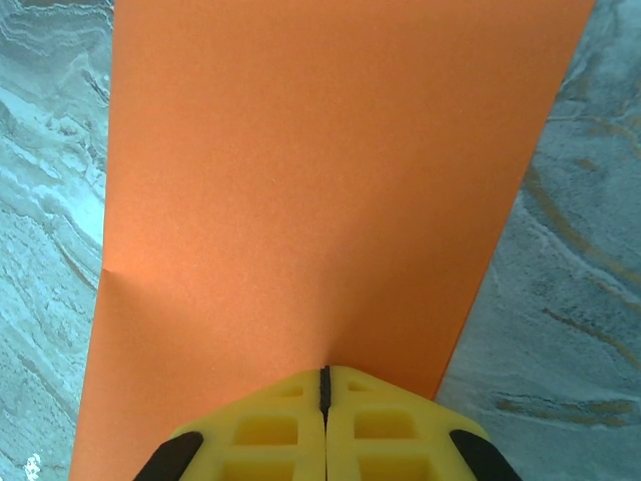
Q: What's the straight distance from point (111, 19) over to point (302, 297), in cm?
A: 8.5 centimetres.
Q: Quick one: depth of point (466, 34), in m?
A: 0.066 metres.
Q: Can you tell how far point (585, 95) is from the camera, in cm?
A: 6.3 centimetres.
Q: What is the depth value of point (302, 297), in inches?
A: 3.6 inches.
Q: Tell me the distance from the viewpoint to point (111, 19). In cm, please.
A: 9.8 centimetres.
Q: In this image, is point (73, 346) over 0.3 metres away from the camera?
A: No.
